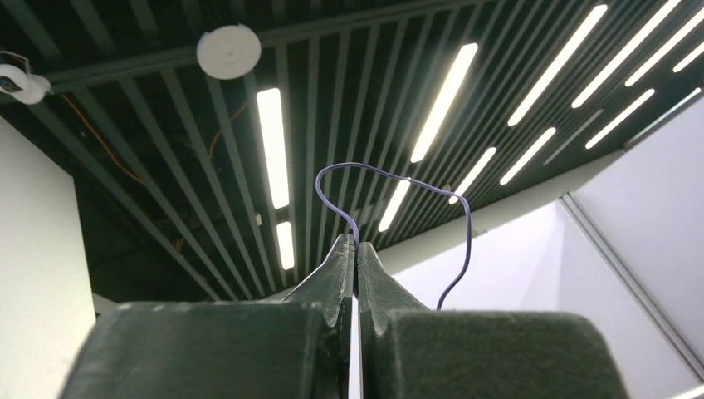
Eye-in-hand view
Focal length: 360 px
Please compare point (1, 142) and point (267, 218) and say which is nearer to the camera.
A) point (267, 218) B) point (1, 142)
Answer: B)
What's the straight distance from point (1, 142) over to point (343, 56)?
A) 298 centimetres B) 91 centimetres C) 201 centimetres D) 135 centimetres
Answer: D)
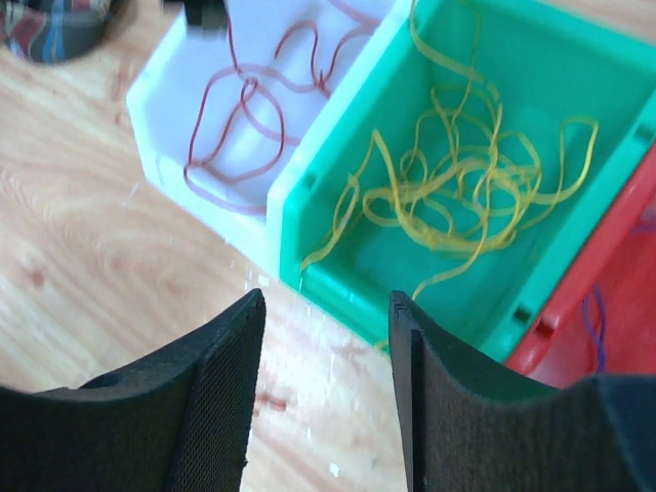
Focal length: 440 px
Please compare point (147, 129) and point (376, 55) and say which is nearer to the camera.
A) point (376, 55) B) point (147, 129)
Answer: A)
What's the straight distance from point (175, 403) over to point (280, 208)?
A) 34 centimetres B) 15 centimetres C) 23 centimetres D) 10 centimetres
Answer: B)
